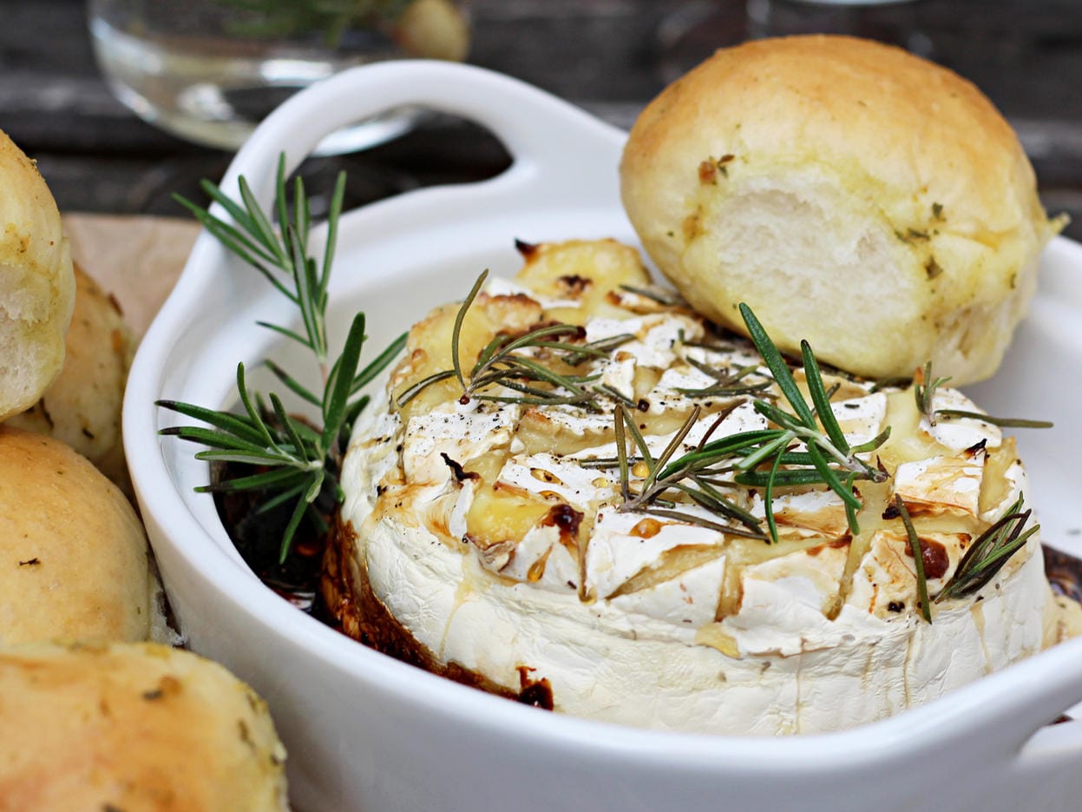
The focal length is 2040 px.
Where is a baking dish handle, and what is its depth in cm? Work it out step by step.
Pixel: (453, 91)
Opposite edges: (265, 120), (621, 134)
Size in pixels = sqrt((621 - 265)**2 + (134 - 120)**2) = 356 px
Real size ~ 6.8 cm
Depth = focal length * real size / size in pixels = 2040 * 6.8 / 356 = 39.0 cm
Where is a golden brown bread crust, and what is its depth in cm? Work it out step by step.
Pixel: (841, 205)
Opposite edges: (635, 125), (1030, 276)
Size in pixels = sqrt((1030 - 635)**2 + (276 - 125)**2) = 423 px
Real size ~ 7.0 cm
Depth = focal length * real size / size in pixels = 2040 * 7.0 / 423 = 33.8 cm
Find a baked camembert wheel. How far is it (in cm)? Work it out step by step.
Pixel: (660, 550)
Opposite edges: (346, 454), (1047, 595)
Size in pixels = sqrt((1047 - 346)**2 + (595 - 454)**2) = 715 px
Real size ~ 10.6 cm
Depth = focal length * real size / size in pixels = 2040 * 10.6 / 715 = 30.2 cm
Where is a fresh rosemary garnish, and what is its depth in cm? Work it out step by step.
Pixel: (268, 421)
Opposite edges: (282, 157), (285, 561)
Size in pixels = sqrt((285 - 282)**2 + (561 - 157)**2) = 404 px
Real size ~ 6.7 cm
Depth = focal length * real size / size in pixels = 2040 * 6.7 / 404 = 33.8 cm
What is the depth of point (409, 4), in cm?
48.1
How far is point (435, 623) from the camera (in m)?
0.302
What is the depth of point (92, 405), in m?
0.336
